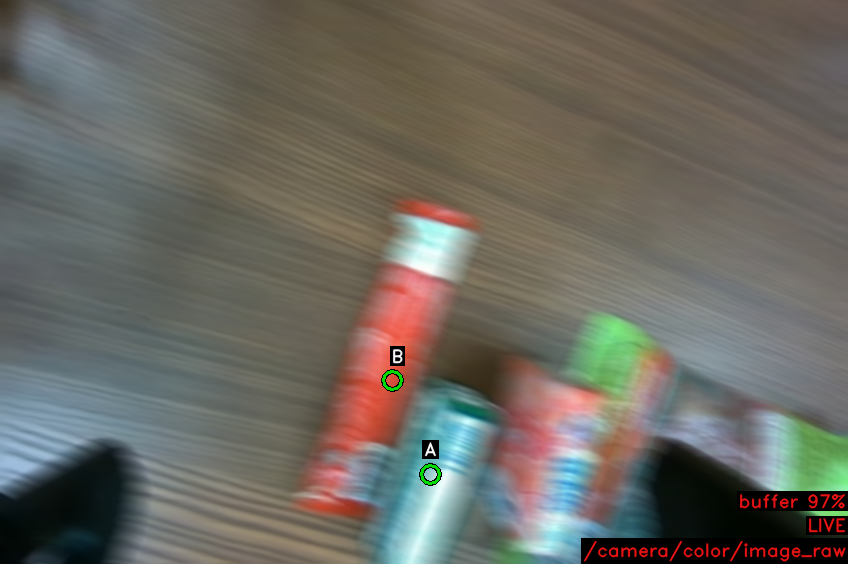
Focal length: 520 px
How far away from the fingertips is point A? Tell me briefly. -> 5.5 inches away.
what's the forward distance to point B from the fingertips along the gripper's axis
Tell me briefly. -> 5.0 inches forward.
